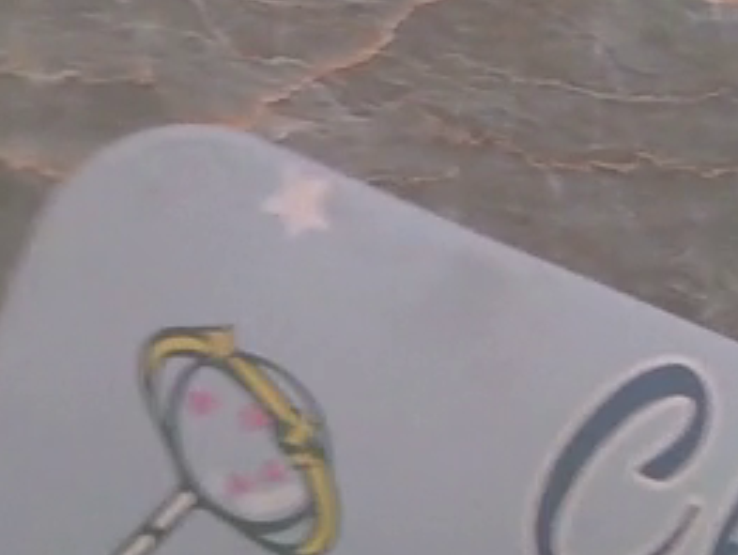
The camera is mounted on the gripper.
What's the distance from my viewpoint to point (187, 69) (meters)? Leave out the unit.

0.169

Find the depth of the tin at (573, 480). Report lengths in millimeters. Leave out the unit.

174

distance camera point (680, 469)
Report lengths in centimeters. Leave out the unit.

18.0

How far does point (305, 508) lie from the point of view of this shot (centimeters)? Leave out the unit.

16.1

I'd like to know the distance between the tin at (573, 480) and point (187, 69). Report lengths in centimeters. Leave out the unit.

8.7

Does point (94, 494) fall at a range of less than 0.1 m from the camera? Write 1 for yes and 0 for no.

0

